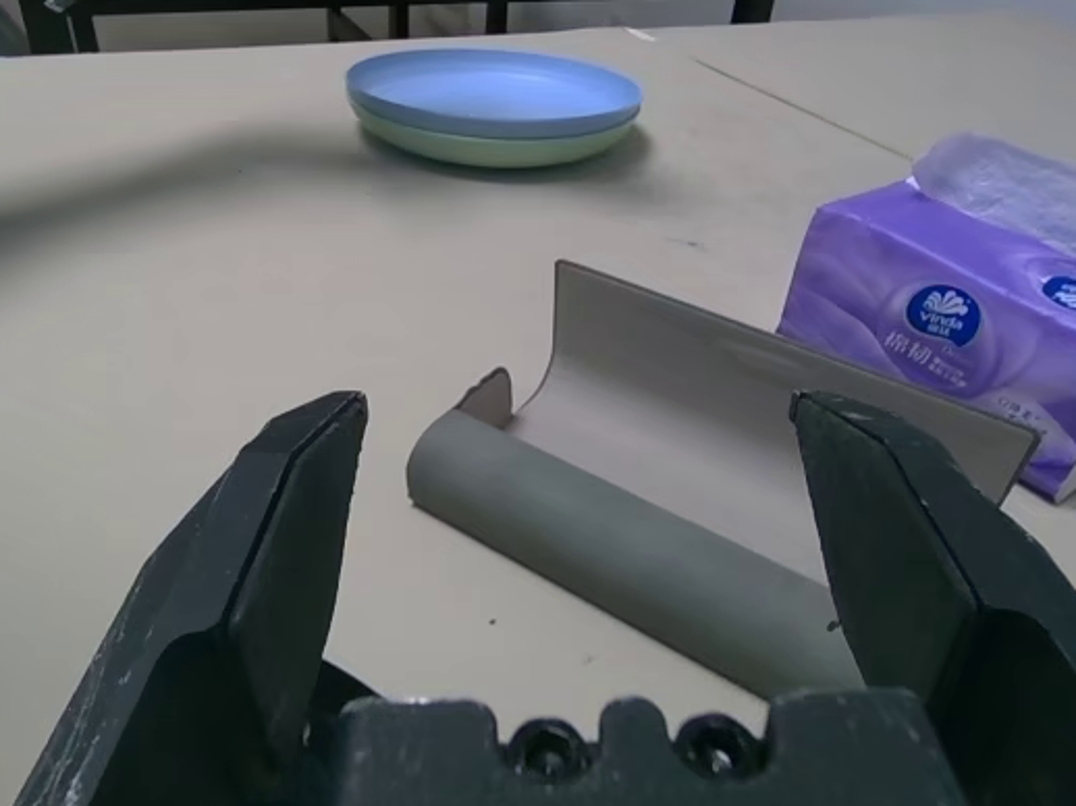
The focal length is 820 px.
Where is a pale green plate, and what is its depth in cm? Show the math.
Location: (497, 154)
Edges: (366, 130), (608, 148)
Span in pixels = √((608 - 366)² + (148 - 130)²) = 243 px
Actual span ≈ 14.5 cm
Depth = focal length × actual span / span in pixels = 820 × 14.5 / 243 = 48.9 cm
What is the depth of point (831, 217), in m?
0.311
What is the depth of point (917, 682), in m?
0.086
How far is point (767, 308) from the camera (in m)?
0.372
